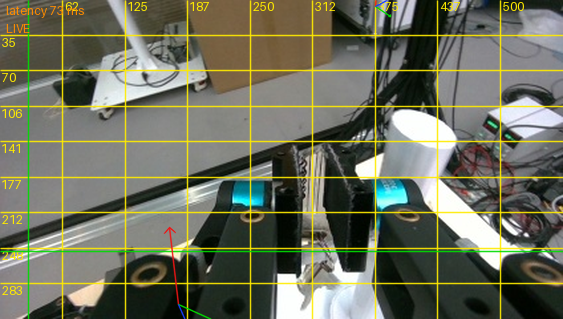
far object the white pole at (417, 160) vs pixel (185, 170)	Pixel (185, 170).
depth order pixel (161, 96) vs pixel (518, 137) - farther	Pixel (161, 96).
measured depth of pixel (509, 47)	1.70 m.
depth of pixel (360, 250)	0.08 m.
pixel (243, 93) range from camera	1.70 m.
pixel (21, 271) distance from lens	1.09 m.
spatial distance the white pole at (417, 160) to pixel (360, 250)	0.03 m.
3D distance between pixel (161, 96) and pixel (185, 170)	0.69 m.
